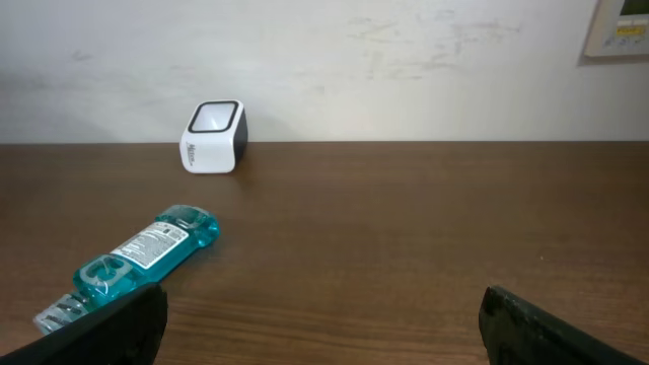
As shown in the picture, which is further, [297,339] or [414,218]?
[414,218]

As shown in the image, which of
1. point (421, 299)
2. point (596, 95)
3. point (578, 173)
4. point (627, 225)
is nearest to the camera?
point (421, 299)

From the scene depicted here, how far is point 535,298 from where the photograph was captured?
293mm

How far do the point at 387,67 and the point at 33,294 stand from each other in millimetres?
559

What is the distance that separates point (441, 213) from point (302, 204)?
18.1cm

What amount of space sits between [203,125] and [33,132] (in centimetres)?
47.6

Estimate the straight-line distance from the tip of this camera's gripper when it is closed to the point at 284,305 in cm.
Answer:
22.7

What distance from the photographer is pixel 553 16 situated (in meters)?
0.488

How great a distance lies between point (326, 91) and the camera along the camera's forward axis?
593mm

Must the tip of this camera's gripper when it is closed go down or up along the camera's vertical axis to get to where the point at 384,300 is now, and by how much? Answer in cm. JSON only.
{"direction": "down", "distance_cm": 7.5}

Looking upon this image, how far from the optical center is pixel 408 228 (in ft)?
1.280

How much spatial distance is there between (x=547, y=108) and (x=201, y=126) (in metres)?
0.584

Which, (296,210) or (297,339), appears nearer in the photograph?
(297,339)

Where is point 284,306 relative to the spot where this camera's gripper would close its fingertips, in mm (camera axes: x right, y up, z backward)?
(-34, -81, -208)

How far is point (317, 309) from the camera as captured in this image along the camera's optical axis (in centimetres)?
29.8

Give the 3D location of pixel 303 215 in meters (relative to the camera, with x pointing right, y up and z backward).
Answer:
(-0.023, -0.045, -0.429)

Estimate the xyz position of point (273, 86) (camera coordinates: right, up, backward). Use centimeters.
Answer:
(-8.8, 17.3, -60.1)

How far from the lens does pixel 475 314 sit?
0.282 meters

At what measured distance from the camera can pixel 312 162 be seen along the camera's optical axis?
1.838ft

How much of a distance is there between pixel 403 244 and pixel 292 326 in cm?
15.2

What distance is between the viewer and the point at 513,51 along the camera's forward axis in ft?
1.701

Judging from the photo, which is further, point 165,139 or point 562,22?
point 165,139

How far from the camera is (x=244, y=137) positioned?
593 millimetres

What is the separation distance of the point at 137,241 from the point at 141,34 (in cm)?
43.1

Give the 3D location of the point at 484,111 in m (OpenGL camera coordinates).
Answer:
(0.284, 0.123, -0.572)

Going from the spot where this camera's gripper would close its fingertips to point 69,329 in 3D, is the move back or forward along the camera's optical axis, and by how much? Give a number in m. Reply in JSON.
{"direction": "back", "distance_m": 0.029}

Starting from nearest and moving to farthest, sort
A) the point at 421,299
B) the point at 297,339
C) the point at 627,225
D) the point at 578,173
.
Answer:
the point at 297,339
the point at 421,299
the point at 627,225
the point at 578,173
